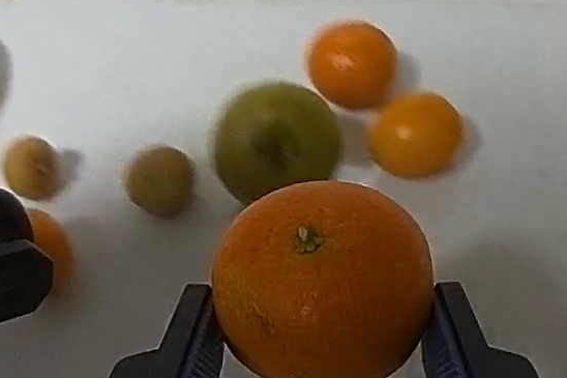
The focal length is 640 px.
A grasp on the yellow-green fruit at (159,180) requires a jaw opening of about 0.027m.
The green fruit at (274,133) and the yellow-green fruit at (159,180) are 0.052m apart.
